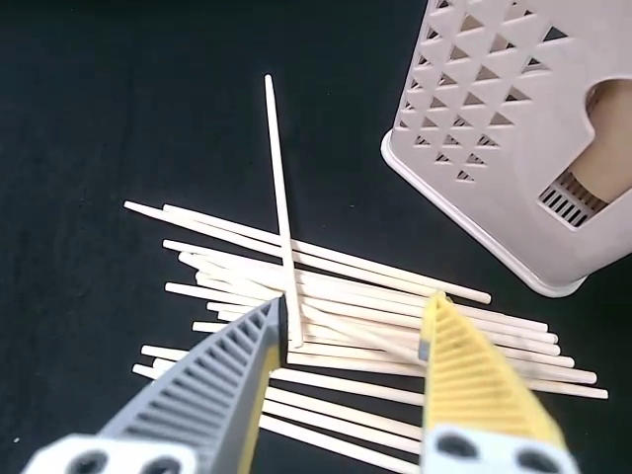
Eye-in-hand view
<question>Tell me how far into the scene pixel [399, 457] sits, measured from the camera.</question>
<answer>21.7 cm.</answer>
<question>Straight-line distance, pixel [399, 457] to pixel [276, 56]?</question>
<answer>Looks like 26.5 cm.</answer>
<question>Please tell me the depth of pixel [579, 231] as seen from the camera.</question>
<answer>Somewhere near 20.3 cm.</answer>
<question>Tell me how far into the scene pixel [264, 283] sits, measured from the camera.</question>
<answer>Estimated at 24.7 cm.</answer>
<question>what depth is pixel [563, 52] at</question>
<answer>15.8 cm.</answer>
